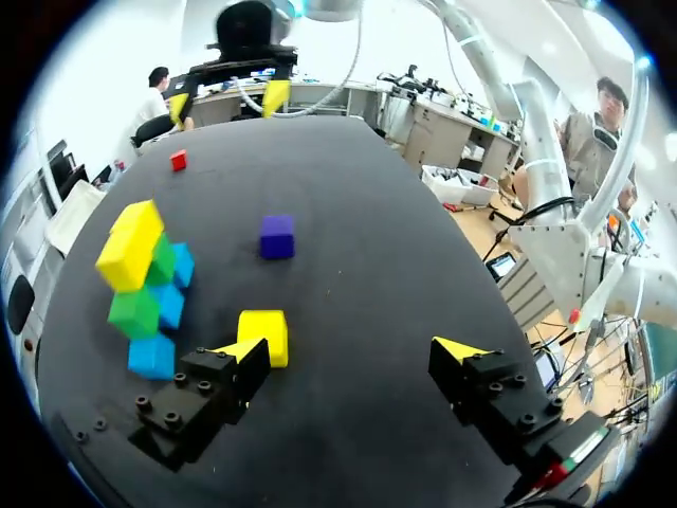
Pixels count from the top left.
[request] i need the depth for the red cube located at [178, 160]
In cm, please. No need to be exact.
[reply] Roughly 30 cm.
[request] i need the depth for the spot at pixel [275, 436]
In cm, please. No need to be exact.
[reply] Roughly 11 cm.
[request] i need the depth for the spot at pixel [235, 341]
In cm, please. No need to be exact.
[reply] Roughly 15 cm.
